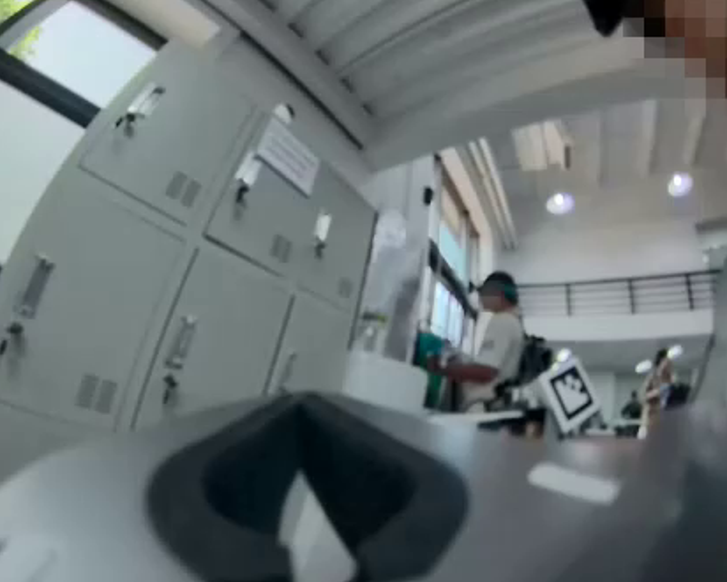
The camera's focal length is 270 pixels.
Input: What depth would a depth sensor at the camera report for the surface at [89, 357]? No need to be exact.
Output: about 30 centimetres
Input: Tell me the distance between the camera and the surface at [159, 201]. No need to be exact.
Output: about 41 centimetres
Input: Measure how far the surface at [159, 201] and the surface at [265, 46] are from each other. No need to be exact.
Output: about 137 centimetres
